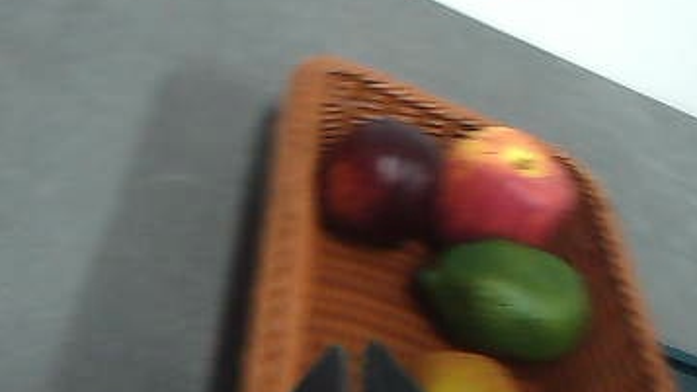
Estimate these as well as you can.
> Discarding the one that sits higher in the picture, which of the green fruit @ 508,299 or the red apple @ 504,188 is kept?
the green fruit
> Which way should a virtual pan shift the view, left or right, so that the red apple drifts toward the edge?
left
